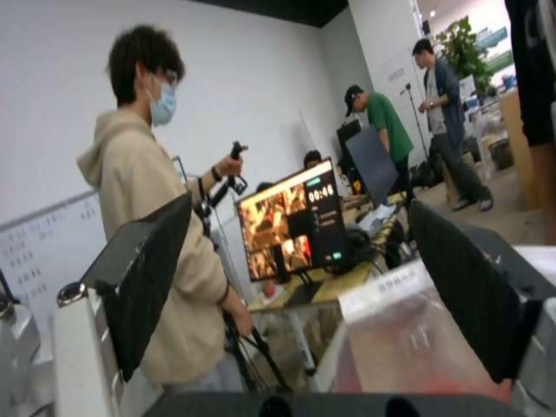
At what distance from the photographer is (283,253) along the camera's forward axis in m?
1.51

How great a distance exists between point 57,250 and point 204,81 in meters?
2.27

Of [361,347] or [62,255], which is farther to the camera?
[62,255]

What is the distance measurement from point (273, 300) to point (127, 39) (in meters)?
1.14

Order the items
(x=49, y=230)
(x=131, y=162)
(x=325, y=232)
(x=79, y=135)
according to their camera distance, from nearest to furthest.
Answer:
(x=131, y=162) → (x=325, y=232) → (x=49, y=230) → (x=79, y=135)

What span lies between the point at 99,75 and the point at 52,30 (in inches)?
16.77

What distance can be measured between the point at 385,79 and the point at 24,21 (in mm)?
5324

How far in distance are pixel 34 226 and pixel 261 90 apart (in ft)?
10.62

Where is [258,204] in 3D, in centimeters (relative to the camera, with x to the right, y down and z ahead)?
(-11.5, -1.9, 159.8)

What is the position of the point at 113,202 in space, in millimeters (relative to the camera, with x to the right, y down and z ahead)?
(-493, -12, 834)

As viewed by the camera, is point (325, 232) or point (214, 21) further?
point (214, 21)

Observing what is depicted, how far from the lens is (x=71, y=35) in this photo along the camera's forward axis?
259.2 cm

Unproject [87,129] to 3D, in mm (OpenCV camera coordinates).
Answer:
(-1726, -534, 2508)

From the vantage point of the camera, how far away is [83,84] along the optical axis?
257.3 cm

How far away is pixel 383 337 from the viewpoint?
1.345 ft

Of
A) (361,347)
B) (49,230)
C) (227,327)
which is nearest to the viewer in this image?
(361,347)

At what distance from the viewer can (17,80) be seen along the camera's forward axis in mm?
2229

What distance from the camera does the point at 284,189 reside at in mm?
1419

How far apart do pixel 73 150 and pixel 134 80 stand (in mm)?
1783

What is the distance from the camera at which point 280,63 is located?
492.9 centimetres

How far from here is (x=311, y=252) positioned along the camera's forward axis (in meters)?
1.39

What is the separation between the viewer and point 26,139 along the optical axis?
2188 millimetres

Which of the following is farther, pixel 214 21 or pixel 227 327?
pixel 214 21
